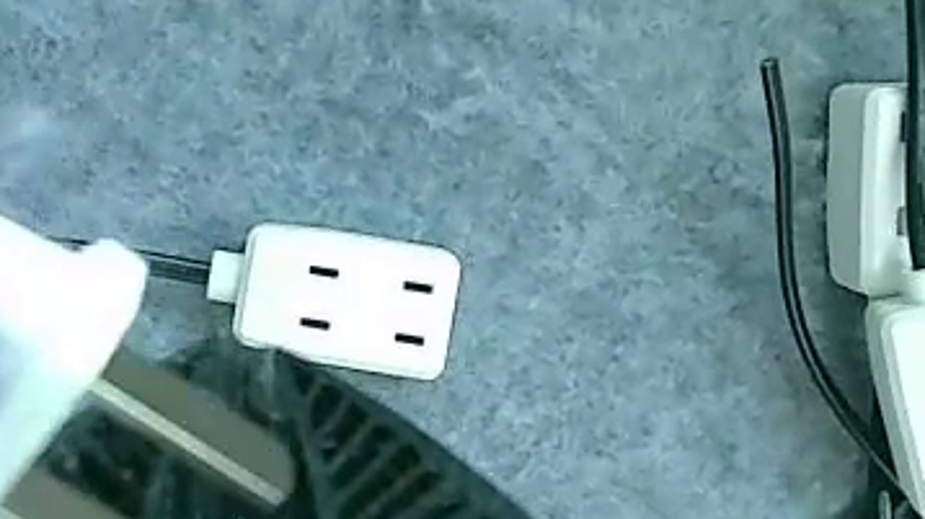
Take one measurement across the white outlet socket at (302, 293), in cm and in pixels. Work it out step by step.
Real span ≈ 5.8 cm
Opposite edges: (206, 277), (453, 318)
Span in the image = √((453 - 206)² + (318 - 277)²) = 250 px
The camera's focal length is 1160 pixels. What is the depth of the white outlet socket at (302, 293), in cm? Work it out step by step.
Depth = focal length · real span / span in the image = 1160 · 5.8 / 250 = 26.9 cm
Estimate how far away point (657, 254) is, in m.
0.29
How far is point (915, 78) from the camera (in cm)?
26.6
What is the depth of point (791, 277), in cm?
27.9
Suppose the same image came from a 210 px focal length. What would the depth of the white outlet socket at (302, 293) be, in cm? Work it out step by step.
Depth = focal length · real span / span in the image = 210 · 5.8 / 250 = 4.9 cm
